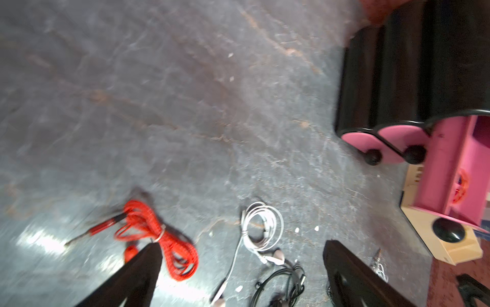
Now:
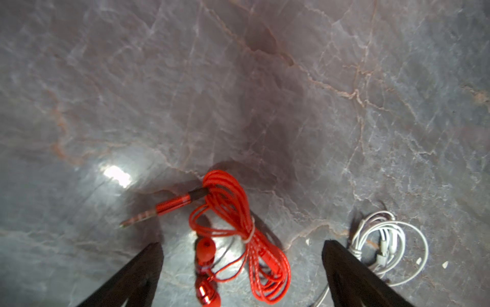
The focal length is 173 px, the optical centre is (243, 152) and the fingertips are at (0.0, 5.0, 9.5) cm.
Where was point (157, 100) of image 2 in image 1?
[85, 166]
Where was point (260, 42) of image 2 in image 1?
[152, 120]
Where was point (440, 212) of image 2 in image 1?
[302, 195]
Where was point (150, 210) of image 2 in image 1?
[85, 235]
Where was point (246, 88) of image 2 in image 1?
[146, 147]
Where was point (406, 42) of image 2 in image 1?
[247, 104]
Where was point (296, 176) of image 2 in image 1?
[193, 193]
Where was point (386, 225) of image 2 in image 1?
[259, 210]
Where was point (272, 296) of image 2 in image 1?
[184, 274]
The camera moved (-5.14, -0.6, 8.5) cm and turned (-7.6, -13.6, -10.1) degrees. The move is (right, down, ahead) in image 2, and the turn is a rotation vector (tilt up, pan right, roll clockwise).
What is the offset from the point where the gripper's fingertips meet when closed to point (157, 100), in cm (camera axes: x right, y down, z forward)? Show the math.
In image 1: (85, 166)
Lens distortion: small, but non-square pixels can throw off triangulation
Depth: about 9.2 cm
Right of the camera: about -4.6 cm
Down from the camera: about -2.6 cm
Offset = (right, down, depth) - fingertips = (-4.6, -2.6, 9.2) - (0.0, 5.0, 9.5) = (-4.6, -7.6, -0.3) cm
Between the fingers? no
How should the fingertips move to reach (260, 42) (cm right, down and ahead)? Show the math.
In image 1: (152, 120)
Lens distortion: small
Corrected for the turn = (152, 120) rotated by (7.6, 13.6, 10.1) degrees = (205, 88)
Parallax in x = 205 - 260 = -55 px
Pixels from centre = 205 - 243 = -38 px
Depth = (focal length * move right - pixels from centre * move ahead) / parallax = (173 * (-5.14) - (-38) * 8.5) / (-55) = (-889.22 - (-323)) / (-55) = -566.22 / (-55) = 10.3 cm
Right of the camera: about 1.0 cm
Down from the camera: about -6.1 cm
Offset = (right, down, depth) - fingertips = (1.0, -6.1, 10.3) - (0.0, 5.0, 9.5) = (1.0, -11.1, 0.8) cm
Between the fingers? no
